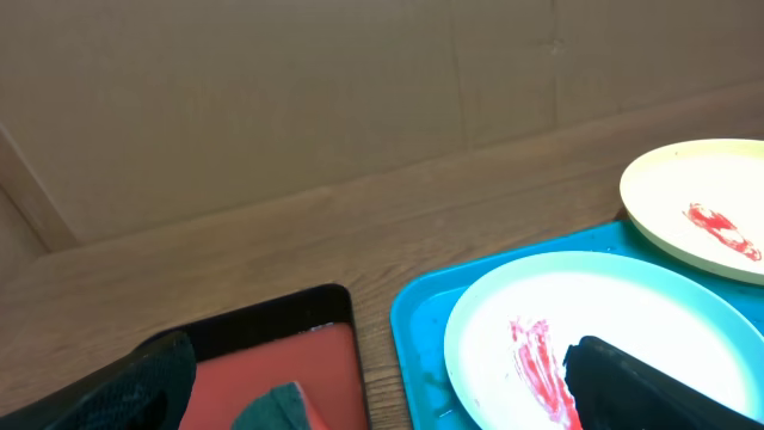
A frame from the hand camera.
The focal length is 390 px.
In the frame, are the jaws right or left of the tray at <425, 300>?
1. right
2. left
2
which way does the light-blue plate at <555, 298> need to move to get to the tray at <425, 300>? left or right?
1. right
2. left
2
